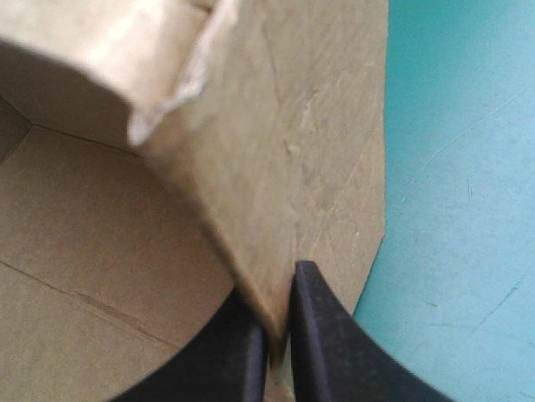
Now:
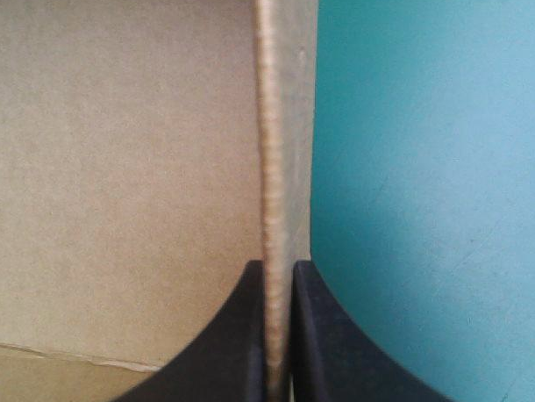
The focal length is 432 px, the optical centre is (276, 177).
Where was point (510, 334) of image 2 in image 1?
[527, 211]
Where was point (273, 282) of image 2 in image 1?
moved
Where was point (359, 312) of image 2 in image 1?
hidden
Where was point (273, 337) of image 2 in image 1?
moved
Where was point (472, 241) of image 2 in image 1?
[484, 106]
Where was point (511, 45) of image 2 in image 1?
out of view
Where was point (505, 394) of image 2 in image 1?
[516, 285]
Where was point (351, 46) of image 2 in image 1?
out of view
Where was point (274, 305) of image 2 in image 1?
moved
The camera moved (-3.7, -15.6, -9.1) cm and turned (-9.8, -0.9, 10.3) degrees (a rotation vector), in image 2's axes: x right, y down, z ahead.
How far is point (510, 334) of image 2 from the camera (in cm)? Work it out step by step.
In image 1: (527, 211)
Lens distortion: small
With the camera's turn undone = (527, 211) rotated by (9.8, 0.9, -10.3) degrees = (534, 90)
Parallax in y = 90 - 334 = -244 px
Pixels from centre = 90 - 177 = -87 px
Depth = (focal length * move down - pixels from centre * move ahead) / parallax = (432 * (-15.6) - (-87) * (-9.1)) / (-244) = (-6739.2 - 791.7) / (-244) = -7530.9 / (-244) = 30.9 cm
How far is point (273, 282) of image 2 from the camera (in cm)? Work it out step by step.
In image 1: it moved, so can't triangulate
Depth by eye: about 9.8 cm
